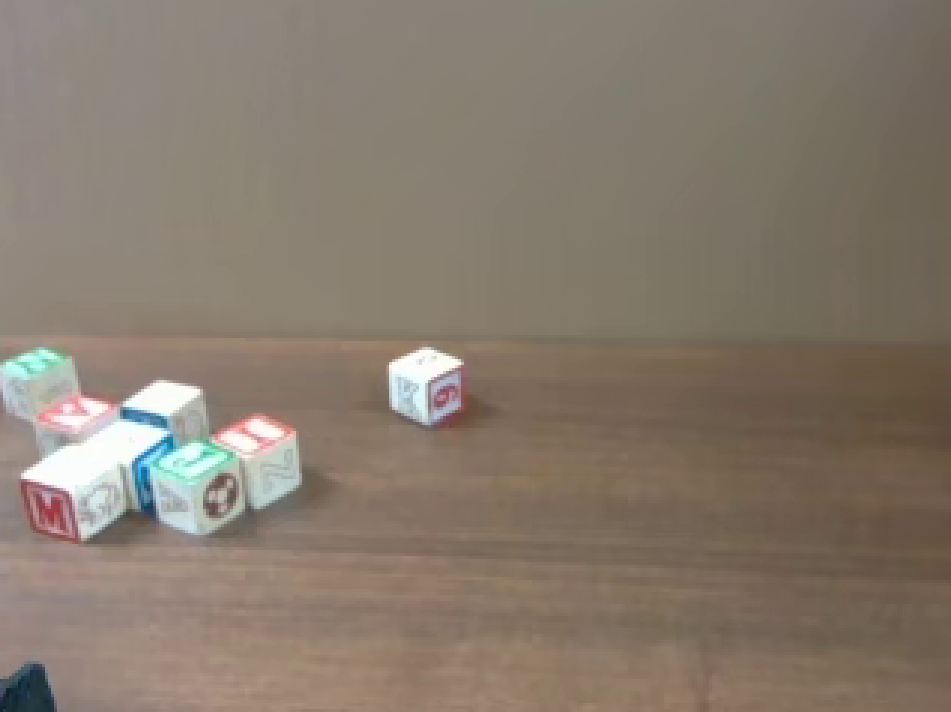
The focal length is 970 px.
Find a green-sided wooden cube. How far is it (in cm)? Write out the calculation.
Position in the image: (195, 471)
Opposite edges: (191, 445), (206, 533)
Size in the image = √((206 - 191)² + (533 - 445)²) = 89 px
Actual size ≈ 4.0 cm
Distance = focal length · actual size / size in the image = 970 · 4.0 / 89 = 43.6 cm
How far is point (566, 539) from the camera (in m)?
0.436
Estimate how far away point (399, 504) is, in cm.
46.0
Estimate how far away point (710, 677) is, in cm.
35.8
